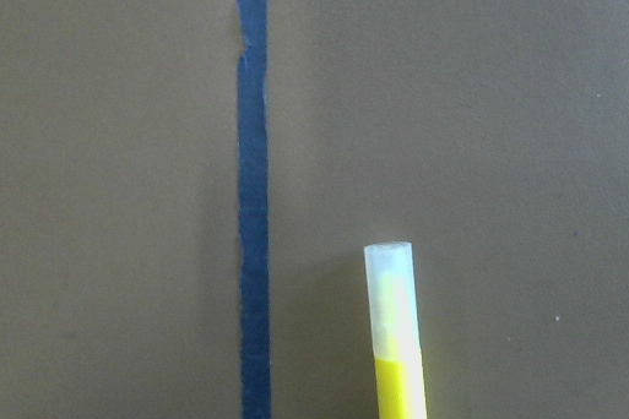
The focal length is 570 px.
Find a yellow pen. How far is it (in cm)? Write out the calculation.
Position in the image: (401, 384)
Opposite edges: (374, 364), (420, 360)
Apparent span = sqrt((420 - 374)^2 + (364 - 360)^2) = 46 px
Actual span ≈ 1.5 cm
Depth = focal length * actual span / apparent span = 570 * 1.5 / 46 = 18.6 cm
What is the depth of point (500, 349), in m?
0.19
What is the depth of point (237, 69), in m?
0.19
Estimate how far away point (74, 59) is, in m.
0.19
